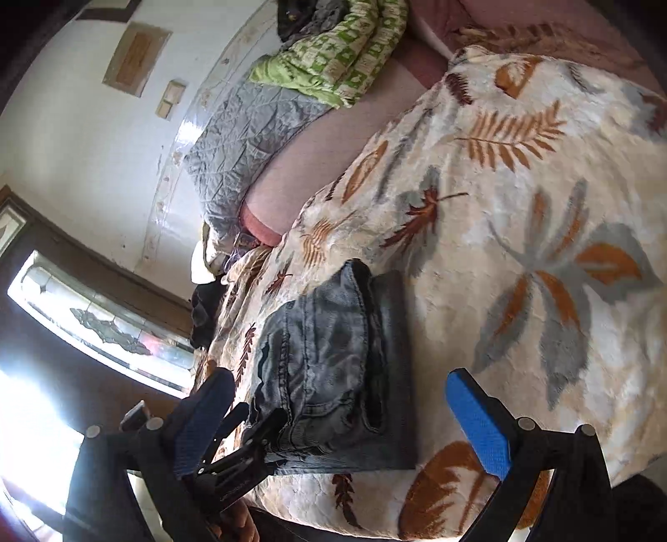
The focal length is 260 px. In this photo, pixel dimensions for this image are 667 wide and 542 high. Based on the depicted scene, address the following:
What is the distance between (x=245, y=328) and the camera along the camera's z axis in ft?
2.060

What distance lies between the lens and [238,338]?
621mm

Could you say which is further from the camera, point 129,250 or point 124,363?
point 129,250

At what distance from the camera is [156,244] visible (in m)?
1.153

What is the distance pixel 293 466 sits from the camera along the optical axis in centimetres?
23.2

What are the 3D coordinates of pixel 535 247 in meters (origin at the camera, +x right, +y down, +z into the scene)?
(0.145, -0.034, 0.145)

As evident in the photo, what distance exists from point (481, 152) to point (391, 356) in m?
0.251

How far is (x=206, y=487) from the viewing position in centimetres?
13.6

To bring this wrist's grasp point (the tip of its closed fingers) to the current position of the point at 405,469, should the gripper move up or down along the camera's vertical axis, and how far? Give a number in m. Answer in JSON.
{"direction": "down", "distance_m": 0.088}

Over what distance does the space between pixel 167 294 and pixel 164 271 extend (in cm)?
14.3

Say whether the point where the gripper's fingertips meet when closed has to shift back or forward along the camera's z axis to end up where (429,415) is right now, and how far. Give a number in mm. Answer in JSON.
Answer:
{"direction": "forward", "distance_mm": 34}

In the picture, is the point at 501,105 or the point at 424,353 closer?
the point at 424,353

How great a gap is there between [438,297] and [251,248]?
0.783 metres

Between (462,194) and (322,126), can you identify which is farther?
(322,126)

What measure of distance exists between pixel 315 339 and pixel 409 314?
9.7 centimetres

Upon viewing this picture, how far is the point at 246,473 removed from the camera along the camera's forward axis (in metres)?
0.155

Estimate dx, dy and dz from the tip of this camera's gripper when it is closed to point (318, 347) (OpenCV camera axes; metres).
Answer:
(-0.021, 0.016, 0.119)

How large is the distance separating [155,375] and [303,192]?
1.179 metres

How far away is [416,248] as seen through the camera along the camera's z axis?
0.259 m

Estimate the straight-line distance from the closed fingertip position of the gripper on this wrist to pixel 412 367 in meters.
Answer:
0.092

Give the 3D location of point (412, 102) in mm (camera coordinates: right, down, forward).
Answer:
(183, -467, 477)

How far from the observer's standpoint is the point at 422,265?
0.240 m

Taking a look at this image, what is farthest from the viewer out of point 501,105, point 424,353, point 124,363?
point 124,363

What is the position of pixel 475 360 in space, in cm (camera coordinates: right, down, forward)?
(9.4, 4.5, 15.3)

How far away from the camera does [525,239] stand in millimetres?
155

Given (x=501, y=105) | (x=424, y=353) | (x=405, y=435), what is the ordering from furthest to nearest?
(x=501, y=105) > (x=424, y=353) > (x=405, y=435)

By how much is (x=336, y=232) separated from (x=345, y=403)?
270 mm
